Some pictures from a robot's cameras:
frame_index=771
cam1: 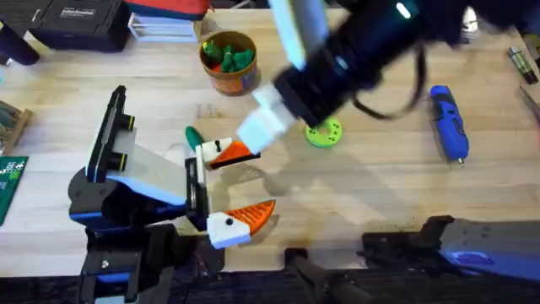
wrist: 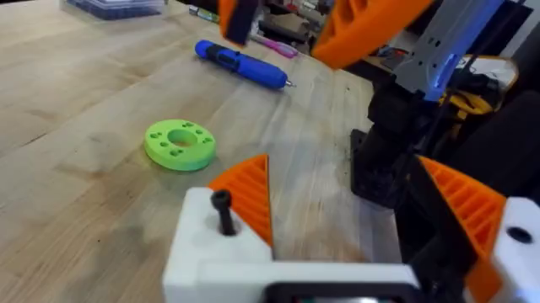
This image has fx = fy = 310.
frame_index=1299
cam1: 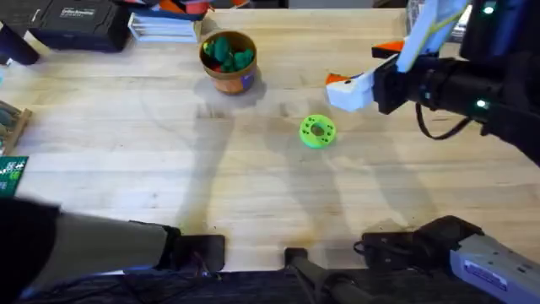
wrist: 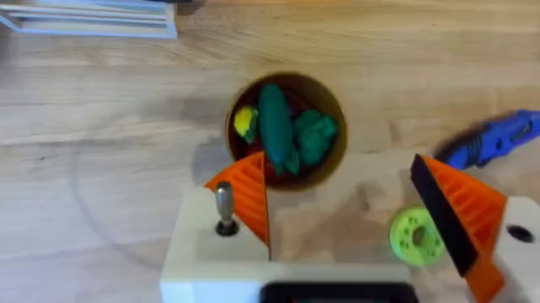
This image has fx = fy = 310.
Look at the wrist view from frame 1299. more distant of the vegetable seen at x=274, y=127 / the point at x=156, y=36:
The point at x=156, y=36.
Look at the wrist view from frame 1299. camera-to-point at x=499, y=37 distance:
505 mm.
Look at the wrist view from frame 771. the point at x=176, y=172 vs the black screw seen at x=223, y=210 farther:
The point at x=176, y=172.
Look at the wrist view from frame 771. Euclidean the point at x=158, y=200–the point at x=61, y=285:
115 mm.
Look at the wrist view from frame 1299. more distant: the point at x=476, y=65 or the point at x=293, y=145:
The point at x=476, y=65.
